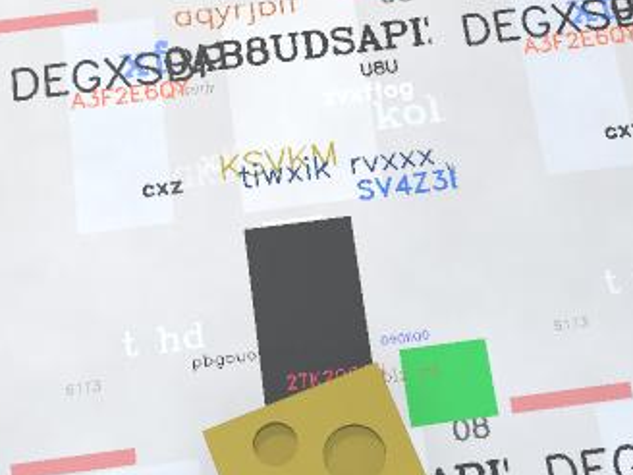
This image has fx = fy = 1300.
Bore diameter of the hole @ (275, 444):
2.2 cm
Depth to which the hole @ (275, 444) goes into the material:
0.7 cm
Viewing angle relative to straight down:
21 deg
